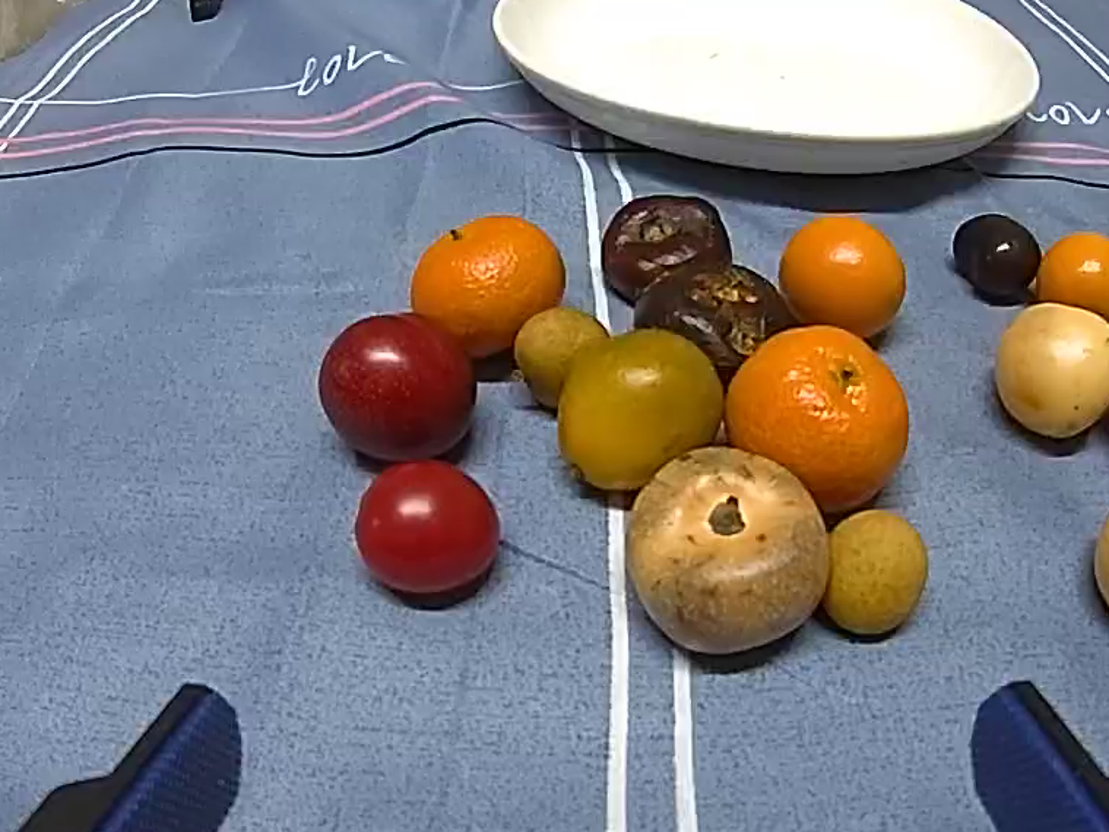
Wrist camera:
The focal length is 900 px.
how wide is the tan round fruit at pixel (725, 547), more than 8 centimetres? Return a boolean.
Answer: False
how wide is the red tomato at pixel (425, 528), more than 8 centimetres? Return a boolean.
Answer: False
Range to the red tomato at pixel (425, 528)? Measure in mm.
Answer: 193 millimetres.
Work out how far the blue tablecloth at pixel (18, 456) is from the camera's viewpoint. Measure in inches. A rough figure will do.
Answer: 9 inches.
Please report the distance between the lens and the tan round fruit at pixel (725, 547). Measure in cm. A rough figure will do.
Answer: 18 centimetres.
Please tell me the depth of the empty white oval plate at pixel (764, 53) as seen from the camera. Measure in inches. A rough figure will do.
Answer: 17 inches.
